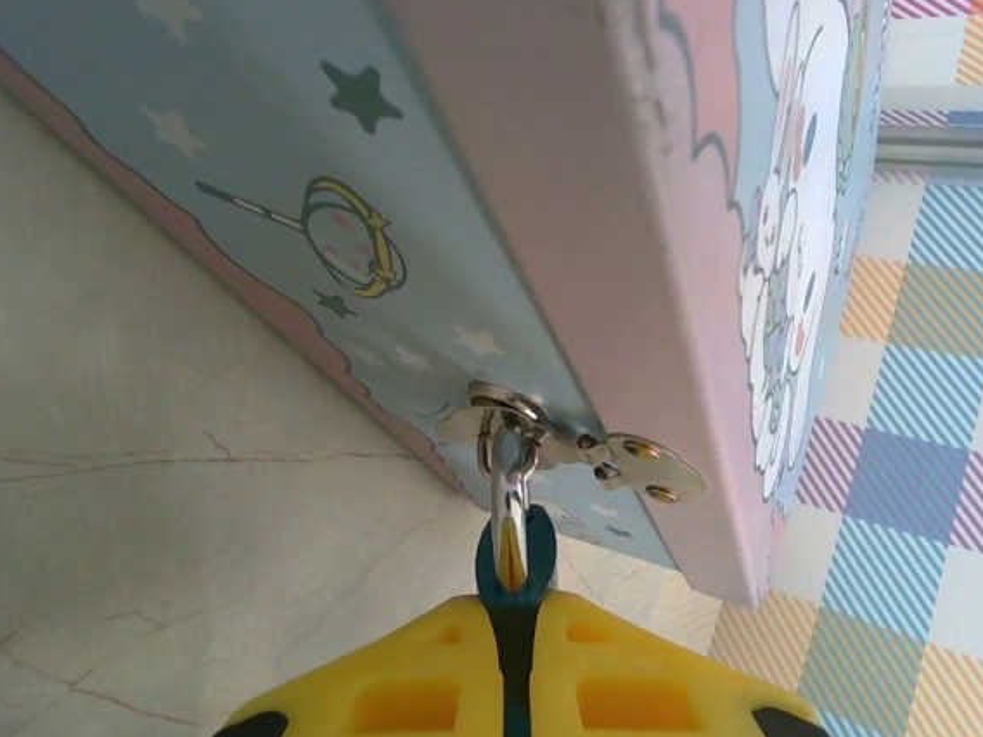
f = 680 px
Question: Determine the lateral and vertical displacement of the end effector required to align it with the small teal padlock at pixel (514, 590) in the end effector's frame. Use a full sentence.
Answer: Lining up the fingers on the small teal padlock at pixel (514, 590) means moving them 0.0 centimeters left and 1.0 centimeters up.

Question: Measure the sideways offset of the metal hasp at pixel (634, 464) from the jaws. Use a full sentence.
Answer: Measured left/right from the fingertips, the metal hasp at pixel (634, 464) sits 1.5 centimeters right.

Question: How far should the end effector advance along its axis to be level with the metal hasp at pixel (634, 464)? Use a full sentence.
Answer: In the pointing direction, the distance still to close between the jaws and the metal hasp at pixel (634, 464) is 0.8 centimeters.

Question: To aim at the metal hasp at pixel (634, 464), must I shift up or down in what my camera sees? Use a full sentence.
Answer: To line up on the metal hasp at pixel (634, 464), the camera view shows the gripper should go up.

